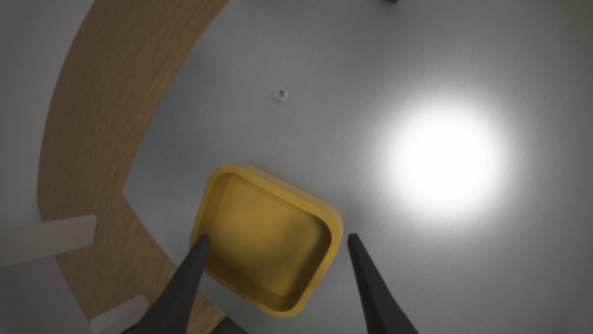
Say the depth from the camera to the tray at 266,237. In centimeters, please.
23.4 cm
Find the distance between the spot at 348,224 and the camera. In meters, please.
0.215 m
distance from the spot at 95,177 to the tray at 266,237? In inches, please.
91.7 in
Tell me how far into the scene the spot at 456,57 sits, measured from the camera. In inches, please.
7.2 in
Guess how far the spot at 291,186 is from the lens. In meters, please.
0.227 m
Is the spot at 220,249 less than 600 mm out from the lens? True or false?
true
